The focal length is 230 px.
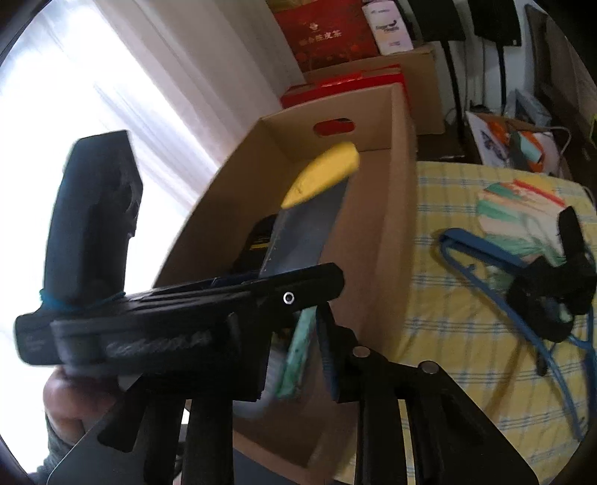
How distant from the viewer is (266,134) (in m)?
0.352

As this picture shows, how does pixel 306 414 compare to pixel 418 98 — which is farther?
pixel 418 98

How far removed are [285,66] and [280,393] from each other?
0.712 meters

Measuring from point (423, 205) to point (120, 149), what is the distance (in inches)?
11.56

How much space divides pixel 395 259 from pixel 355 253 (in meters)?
0.140

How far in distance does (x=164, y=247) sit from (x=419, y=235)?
46.7 centimetres

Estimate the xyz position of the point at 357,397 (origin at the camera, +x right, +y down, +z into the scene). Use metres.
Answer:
(0.021, 0.048, 0.061)

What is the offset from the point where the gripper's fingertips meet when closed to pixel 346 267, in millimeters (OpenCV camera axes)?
(57, -15, 115)

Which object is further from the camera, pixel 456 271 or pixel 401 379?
pixel 456 271

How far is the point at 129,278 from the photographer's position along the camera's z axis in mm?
400

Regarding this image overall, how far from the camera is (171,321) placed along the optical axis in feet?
0.197

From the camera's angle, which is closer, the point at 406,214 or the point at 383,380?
the point at 383,380

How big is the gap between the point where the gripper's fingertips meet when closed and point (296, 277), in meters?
0.038

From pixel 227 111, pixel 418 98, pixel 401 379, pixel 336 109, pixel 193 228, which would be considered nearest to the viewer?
pixel 401 379

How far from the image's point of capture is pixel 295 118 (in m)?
0.321

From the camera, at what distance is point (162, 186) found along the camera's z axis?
36.6cm

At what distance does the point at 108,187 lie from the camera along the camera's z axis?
0.074m

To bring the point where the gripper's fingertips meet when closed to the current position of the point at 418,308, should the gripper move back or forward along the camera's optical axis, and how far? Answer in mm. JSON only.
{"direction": "forward", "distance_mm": 62}

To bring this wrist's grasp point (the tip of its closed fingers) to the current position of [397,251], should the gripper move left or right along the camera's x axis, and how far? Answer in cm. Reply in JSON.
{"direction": "right", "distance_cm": 5.4}

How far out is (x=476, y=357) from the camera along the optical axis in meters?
0.137

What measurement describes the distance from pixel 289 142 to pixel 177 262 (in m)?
0.269

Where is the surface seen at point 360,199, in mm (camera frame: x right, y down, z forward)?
(88, -63, 287)

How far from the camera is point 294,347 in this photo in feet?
0.701

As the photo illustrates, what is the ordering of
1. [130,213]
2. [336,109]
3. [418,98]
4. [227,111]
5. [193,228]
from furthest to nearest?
[418,98] → [227,111] → [336,109] → [193,228] → [130,213]

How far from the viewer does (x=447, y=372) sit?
0.146 m

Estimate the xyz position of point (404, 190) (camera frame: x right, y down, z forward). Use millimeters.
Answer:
(70, -36, 130)

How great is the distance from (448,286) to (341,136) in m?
0.267
